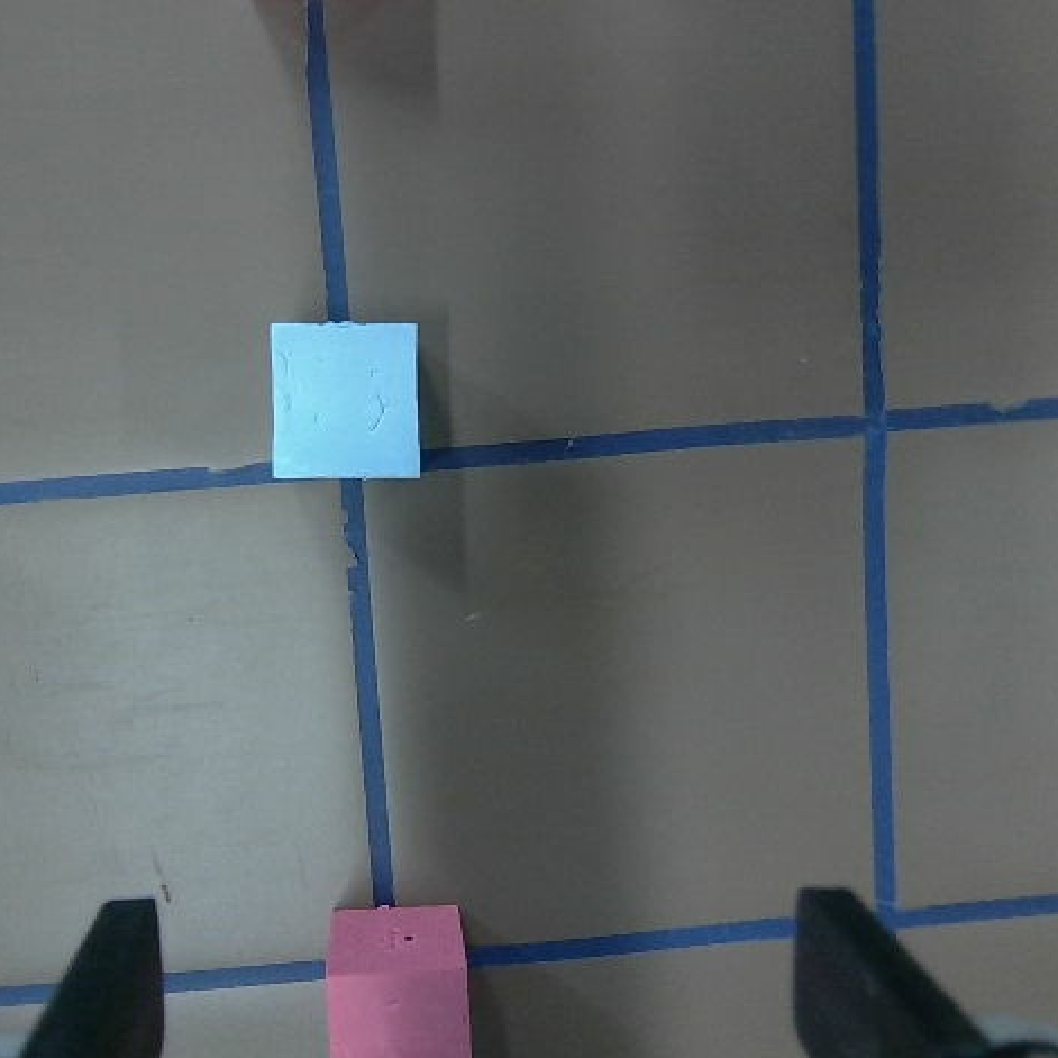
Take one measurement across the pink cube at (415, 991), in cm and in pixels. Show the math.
Physical size ≈ 6.0 cm
Endpoints: (326, 991), (468, 991)
Size in pixels = 468 - 326 = 142 px
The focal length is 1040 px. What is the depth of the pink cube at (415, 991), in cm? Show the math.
Distance from the camera = focal length × physical size / size in pixels = 1040 × 6.0 / 142 = 43.9 cm
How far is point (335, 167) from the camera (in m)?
0.460
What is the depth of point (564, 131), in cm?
46.0
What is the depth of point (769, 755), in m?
0.491
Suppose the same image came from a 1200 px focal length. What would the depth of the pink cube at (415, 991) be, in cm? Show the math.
Distance from the camera = focal length × physical size / size in pixels = 1200 × 6.0 / 142 = 50.7 cm
